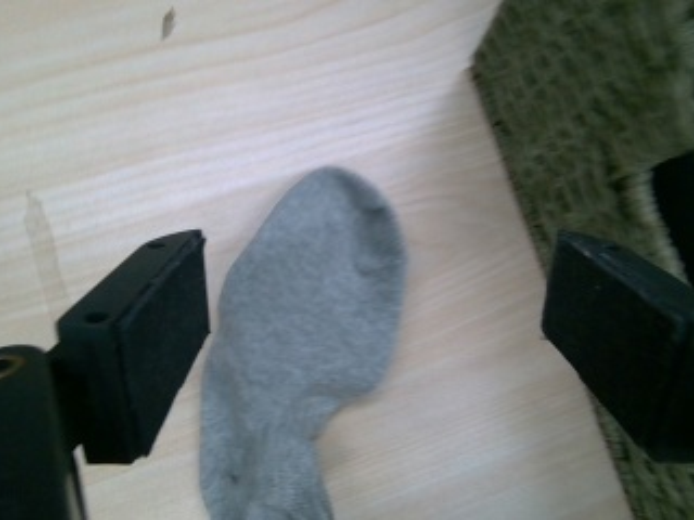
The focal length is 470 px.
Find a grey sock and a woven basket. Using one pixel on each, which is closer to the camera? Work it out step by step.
Grey sock: at (313, 289), depth ≈ 21.1 cm
Woven basket: at (588, 70), depth ≈ 15.5 cm
Depths: 15.5 < 21.1
Answer: woven basket
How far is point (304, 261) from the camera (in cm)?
21.2
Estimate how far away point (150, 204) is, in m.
0.213
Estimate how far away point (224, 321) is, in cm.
20.7
